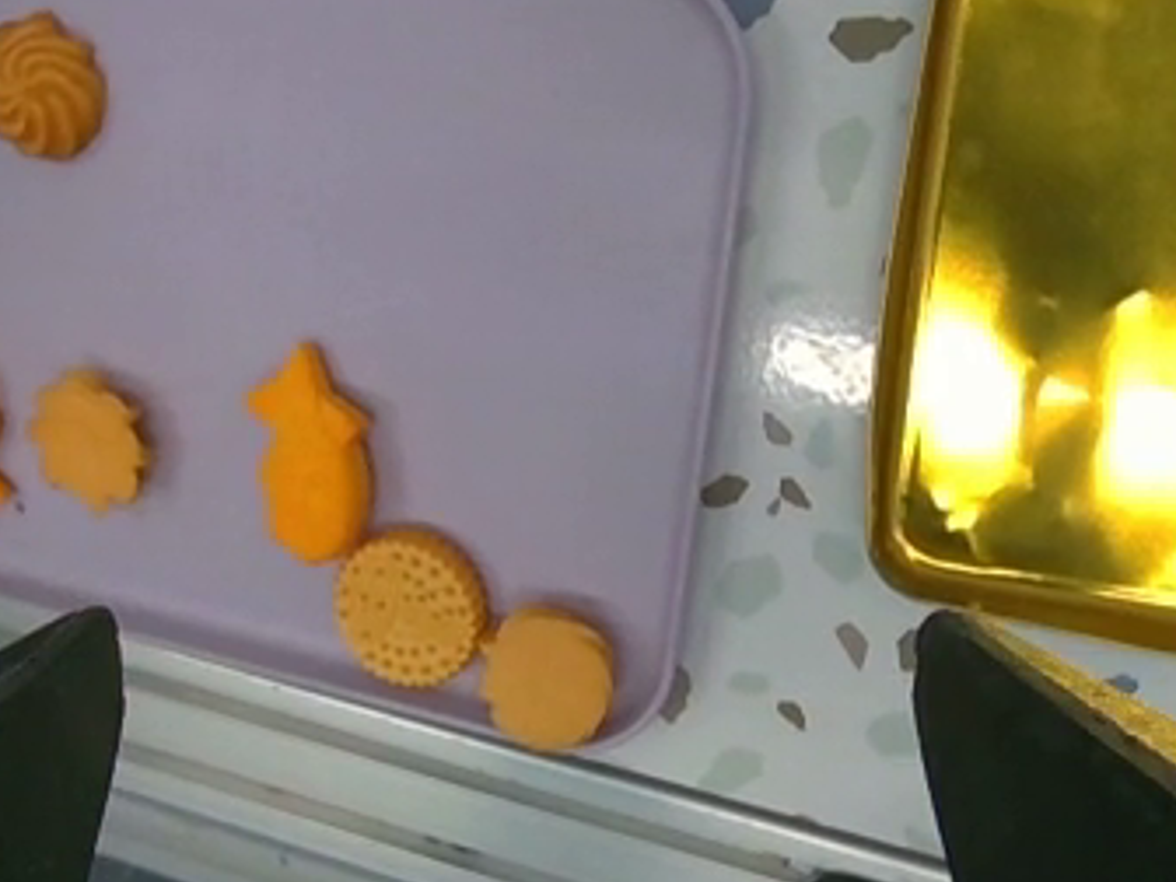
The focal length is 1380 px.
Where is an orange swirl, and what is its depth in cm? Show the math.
Position in the image: (36, 68)
Edge pixels: (0, 136), (83, 41)
Size in pixels = √((83 − 0)² + (136 − 41)²) = 126 px
Actual size ≈ 3.8 cm
Distance from the camera = focal length × actual size ÷ size in pixels = 1380 × 3.8 ÷ 126 = 41.6 cm
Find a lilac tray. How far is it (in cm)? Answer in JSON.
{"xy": [425, 155], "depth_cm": 37.4}
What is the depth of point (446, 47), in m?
0.364
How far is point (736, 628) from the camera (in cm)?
38.7
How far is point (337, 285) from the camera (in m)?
0.394
